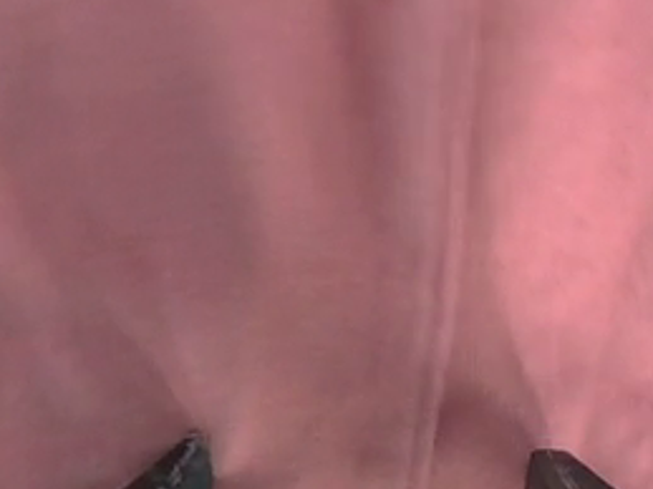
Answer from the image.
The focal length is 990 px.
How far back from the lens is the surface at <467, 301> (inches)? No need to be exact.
6 in
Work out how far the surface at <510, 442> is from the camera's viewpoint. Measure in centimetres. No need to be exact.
16 cm
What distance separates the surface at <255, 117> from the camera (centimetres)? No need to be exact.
13 cm
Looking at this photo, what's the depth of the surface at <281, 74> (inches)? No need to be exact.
5 in
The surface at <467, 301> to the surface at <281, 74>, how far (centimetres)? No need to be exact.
4 cm
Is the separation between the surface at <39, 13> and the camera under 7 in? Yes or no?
yes
